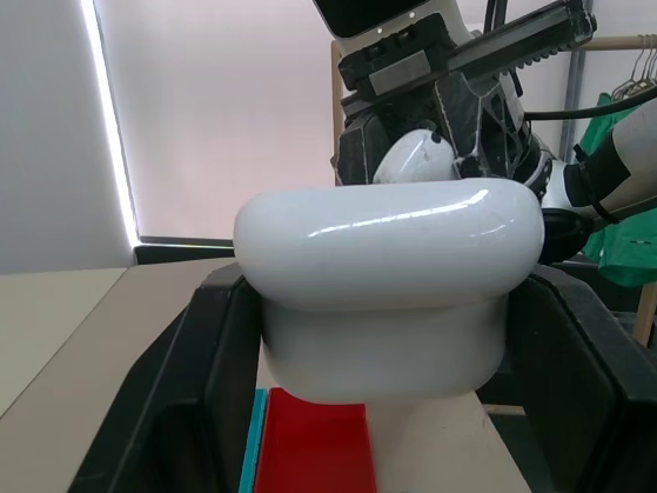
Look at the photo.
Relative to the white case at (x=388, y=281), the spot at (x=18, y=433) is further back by 0.283 metres.
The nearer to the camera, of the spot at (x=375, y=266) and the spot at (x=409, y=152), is the spot at (x=375, y=266).
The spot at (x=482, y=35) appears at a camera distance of 0.151 metres.
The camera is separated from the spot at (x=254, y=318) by 0.091 metres.
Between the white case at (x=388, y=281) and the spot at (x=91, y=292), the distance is 0.607 metres.
